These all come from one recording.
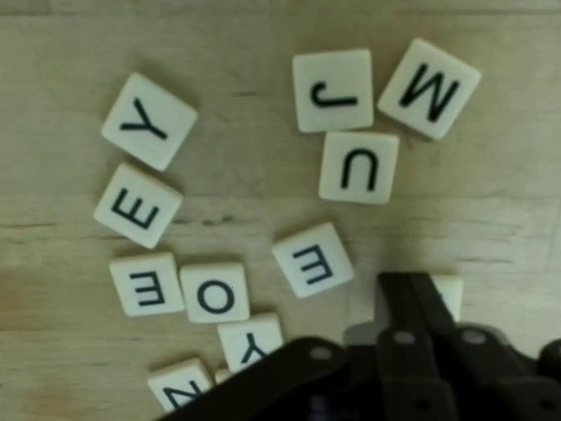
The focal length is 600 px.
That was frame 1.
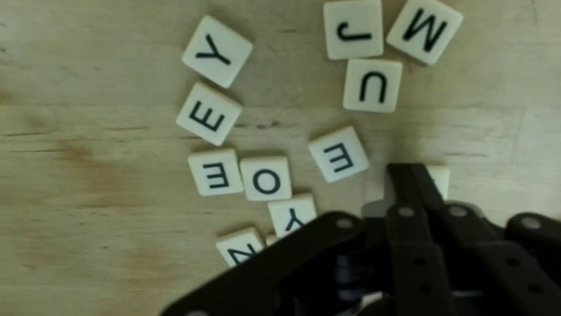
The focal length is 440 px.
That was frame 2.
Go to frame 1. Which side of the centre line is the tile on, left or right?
right
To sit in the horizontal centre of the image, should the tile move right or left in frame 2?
left
